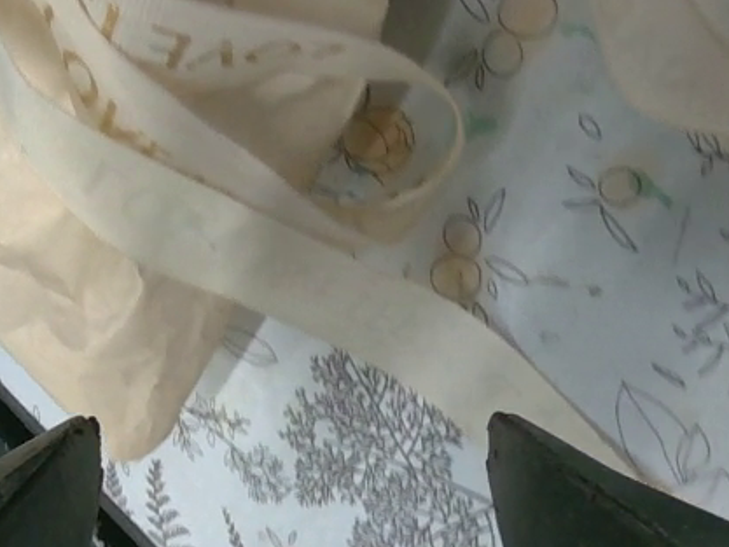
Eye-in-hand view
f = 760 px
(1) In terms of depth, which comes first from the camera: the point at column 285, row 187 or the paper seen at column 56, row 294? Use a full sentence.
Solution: Checking the point at column 285, row 187 against the paper seen at column 56, row 294, the one with less depth is the point at column 285, row 187.
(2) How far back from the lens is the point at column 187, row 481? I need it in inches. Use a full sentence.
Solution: The camera sees the point at column 187, row 481 at a depth of 9.2 in.
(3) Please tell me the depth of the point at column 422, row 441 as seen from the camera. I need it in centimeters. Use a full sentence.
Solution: From the lens, the point at column 422, row 441 is about 19.8 cm away.
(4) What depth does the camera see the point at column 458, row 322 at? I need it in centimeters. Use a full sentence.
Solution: Relative to the camera, the point at column 458, row 322 sits at a depth of 18.9 cm.
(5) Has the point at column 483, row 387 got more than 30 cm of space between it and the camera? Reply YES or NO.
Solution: NO
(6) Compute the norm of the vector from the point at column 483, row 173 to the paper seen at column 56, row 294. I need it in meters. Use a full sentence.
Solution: The actual distance between the point at column 483, row 173 and the paper seen at column 56, row 294 is close to 0.105 m.
